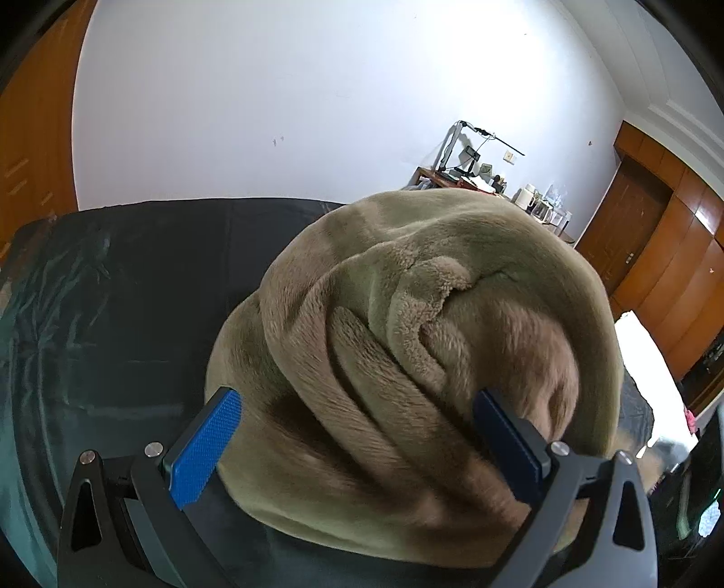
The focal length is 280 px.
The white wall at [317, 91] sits 44.5 in from the camera.
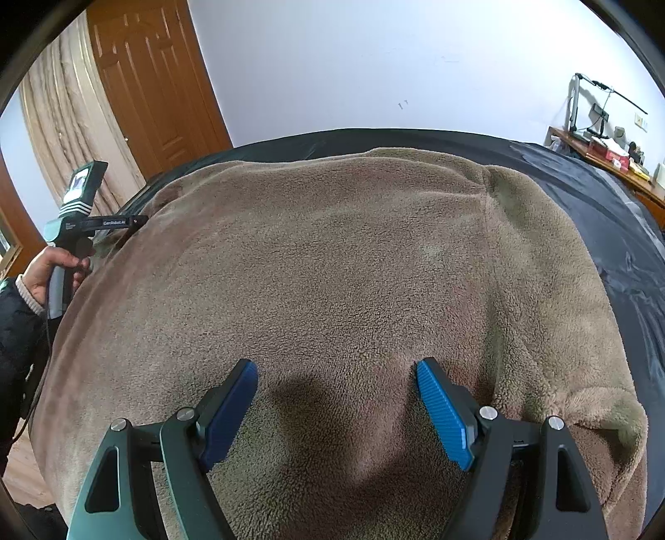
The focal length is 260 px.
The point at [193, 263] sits 7.6 in from the camera.
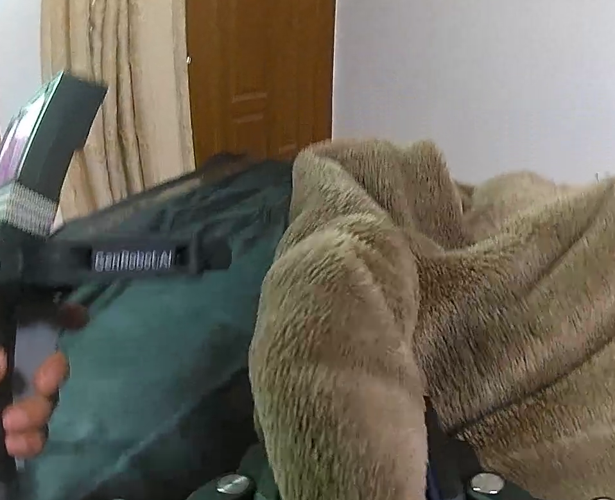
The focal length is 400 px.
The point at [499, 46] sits 48.8 in from the camera.
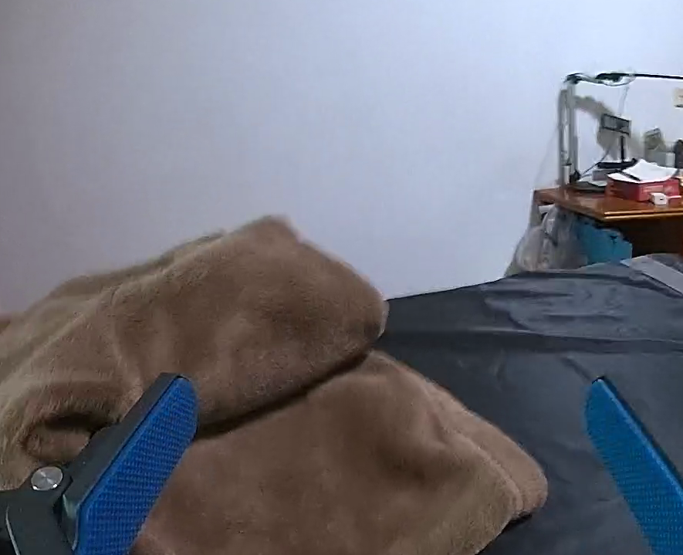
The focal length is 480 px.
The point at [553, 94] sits 55.7 in from the camera.
